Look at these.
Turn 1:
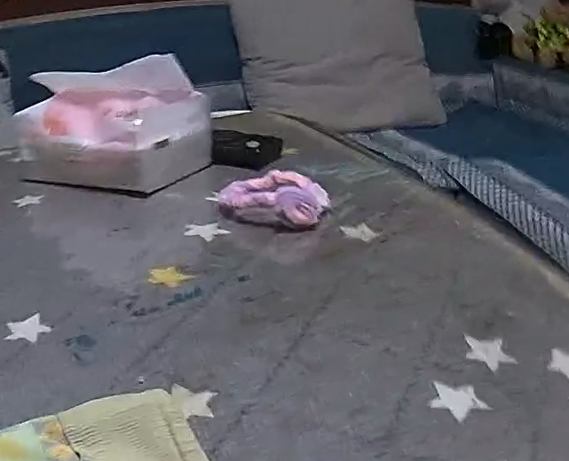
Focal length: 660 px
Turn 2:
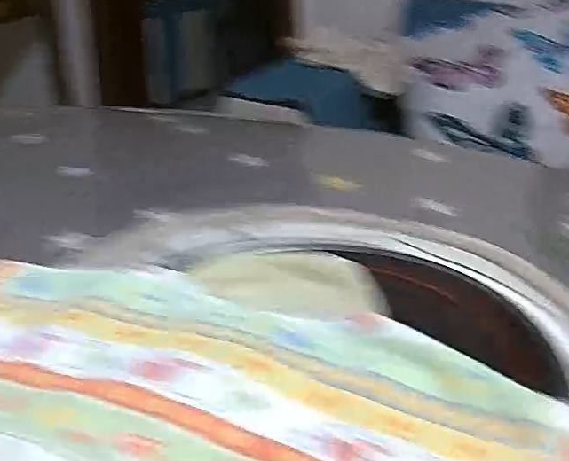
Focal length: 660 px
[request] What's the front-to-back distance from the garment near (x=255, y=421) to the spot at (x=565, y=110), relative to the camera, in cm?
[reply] 118.6
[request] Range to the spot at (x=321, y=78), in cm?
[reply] 144.0
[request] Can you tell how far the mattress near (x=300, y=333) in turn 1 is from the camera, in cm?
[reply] 28.4
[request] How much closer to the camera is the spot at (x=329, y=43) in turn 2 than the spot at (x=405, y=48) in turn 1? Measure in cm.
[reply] 40.2
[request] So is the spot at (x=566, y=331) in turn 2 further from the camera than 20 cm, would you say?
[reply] Yes.
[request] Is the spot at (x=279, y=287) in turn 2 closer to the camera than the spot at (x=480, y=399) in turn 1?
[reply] No.
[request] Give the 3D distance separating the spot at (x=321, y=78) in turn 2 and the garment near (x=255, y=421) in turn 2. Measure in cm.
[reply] 128.4
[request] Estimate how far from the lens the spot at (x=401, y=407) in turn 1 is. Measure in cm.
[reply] 23.8
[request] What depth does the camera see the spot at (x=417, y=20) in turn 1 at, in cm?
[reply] 205.4
